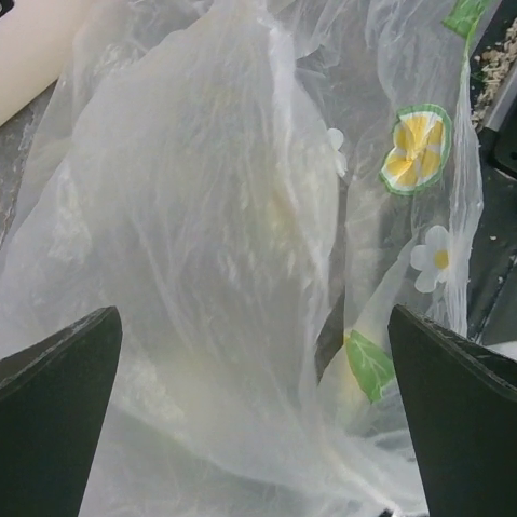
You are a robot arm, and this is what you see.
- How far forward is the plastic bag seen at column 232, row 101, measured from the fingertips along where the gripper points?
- 4.7 centimeters
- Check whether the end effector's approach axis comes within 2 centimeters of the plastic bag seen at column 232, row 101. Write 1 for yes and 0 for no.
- 0
